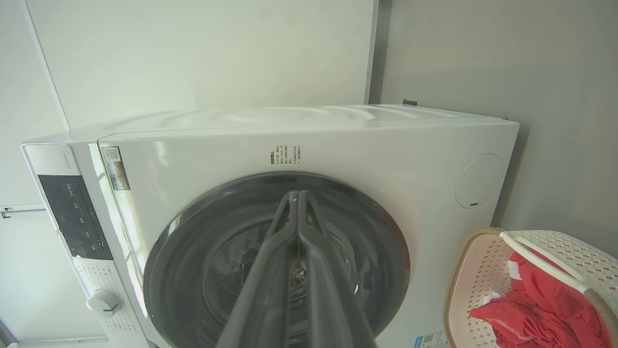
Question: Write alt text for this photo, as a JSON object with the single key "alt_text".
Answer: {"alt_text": "A gripper in front of the round dark door of a white front-loading washing machine, with a basket of laundry beside it."}

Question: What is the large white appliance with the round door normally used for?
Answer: It is normally used for washing clothes.

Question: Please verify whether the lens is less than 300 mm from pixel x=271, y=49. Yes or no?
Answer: No.

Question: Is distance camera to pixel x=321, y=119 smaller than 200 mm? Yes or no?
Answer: No.

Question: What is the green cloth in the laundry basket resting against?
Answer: The cloth is red, not green.

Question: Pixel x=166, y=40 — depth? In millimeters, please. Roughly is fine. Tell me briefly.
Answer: Depth: 773 mm.

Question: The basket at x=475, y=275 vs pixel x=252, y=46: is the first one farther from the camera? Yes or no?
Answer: No.

